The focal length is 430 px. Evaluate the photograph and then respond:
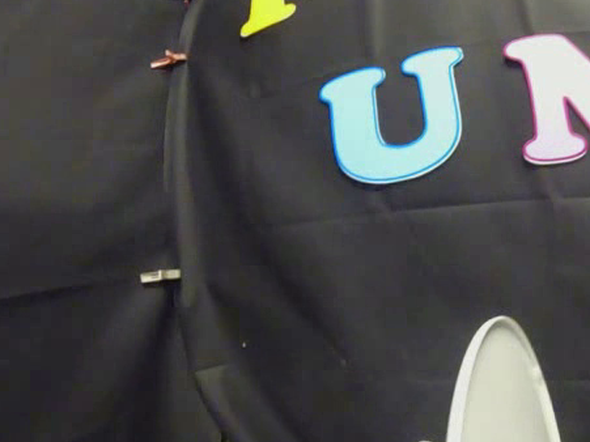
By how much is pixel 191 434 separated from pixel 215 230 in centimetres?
60.3

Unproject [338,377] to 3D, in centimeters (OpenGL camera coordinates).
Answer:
(7.9, -37.6, -85.5)

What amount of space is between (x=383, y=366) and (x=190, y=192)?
70.9cm

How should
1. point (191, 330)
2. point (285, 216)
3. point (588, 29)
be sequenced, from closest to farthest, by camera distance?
point (588, 29) < point (285, 216) < point (191, 330)

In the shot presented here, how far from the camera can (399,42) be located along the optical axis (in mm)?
843

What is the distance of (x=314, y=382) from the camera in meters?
0.889

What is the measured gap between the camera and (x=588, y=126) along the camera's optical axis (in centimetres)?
59.8

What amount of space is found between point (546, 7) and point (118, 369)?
1.303m

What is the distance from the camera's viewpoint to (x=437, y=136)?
0.755 metres

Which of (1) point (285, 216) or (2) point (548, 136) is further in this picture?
(1) point (285, 216)

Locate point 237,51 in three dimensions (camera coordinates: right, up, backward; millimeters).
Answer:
(-205, 544, -1128)

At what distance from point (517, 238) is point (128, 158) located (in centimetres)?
98.0

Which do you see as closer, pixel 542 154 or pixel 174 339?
pixel 542 154

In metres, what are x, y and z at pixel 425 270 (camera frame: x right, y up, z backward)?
(0.236, -0.101, -0.748)

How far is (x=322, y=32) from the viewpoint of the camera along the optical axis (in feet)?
3.169

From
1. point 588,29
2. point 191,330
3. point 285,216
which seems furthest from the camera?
point 191,330

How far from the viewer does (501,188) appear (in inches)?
26.53

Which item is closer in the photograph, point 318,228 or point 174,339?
point 318,228

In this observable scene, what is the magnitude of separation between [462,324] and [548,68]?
1.900 feet

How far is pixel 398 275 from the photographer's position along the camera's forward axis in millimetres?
779

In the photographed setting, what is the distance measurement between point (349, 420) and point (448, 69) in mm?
865

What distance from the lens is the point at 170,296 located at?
1100mm

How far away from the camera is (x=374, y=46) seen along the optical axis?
87.4 centimetres
